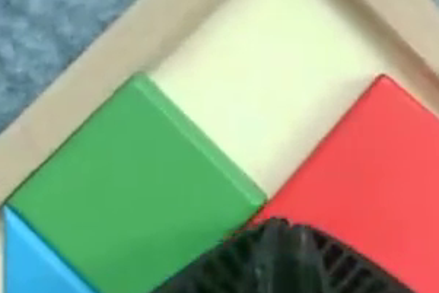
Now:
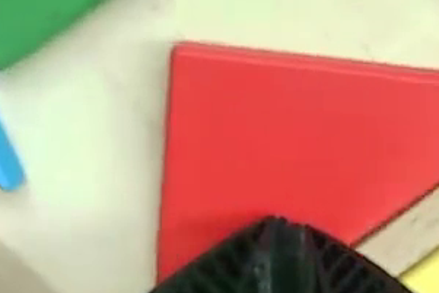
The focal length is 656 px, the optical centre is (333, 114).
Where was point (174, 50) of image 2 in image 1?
hidden
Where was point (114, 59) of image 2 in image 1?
out of view
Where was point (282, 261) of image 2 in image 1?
on the gripper
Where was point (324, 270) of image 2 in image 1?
on the gripper
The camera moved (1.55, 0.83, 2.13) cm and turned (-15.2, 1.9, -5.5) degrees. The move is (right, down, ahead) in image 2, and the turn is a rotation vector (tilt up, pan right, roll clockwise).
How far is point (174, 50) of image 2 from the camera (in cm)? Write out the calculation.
Match in image 1: hidden, so can't triangulate
Depth ≈ 11.2 cm
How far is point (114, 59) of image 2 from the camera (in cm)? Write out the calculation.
Match in image 1: out of view, so can't triangulate
Depth ≈ 11.9 cm
